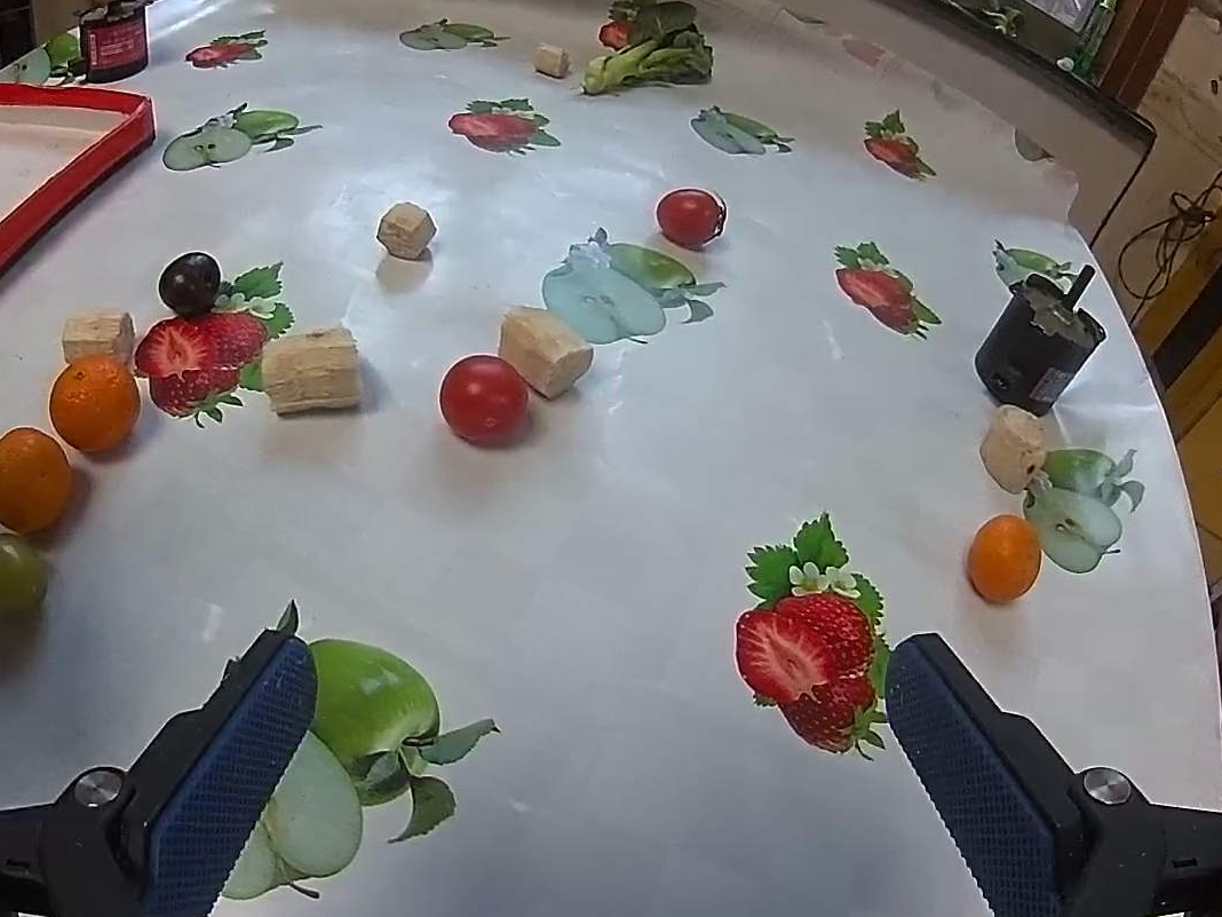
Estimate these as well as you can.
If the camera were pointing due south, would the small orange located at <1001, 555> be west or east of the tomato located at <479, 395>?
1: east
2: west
2
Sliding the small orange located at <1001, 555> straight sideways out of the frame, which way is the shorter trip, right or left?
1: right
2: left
1
